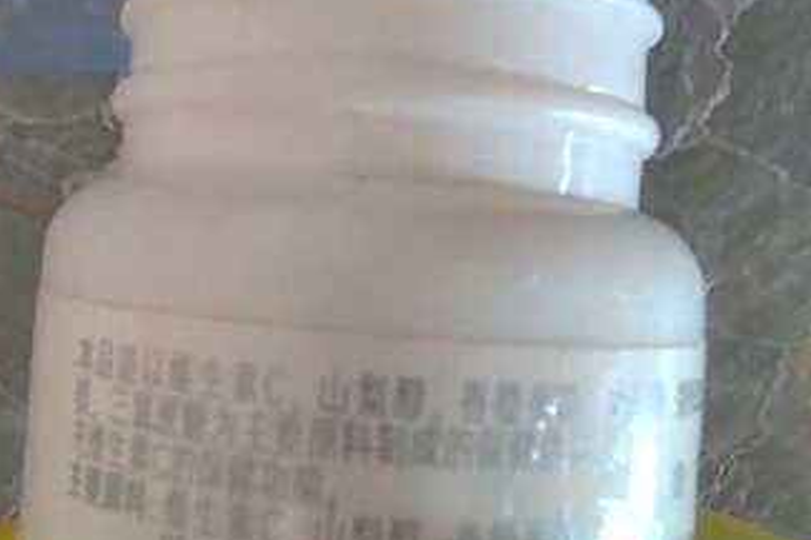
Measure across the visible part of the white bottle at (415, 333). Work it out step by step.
Real size ≈ 4.1 cm
Edges: (36, 333), (702, 333)
Size in pixels = 702 - 36 = 666 px
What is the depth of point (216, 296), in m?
0.051
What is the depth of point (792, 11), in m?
0.109
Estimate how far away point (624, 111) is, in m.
0.060
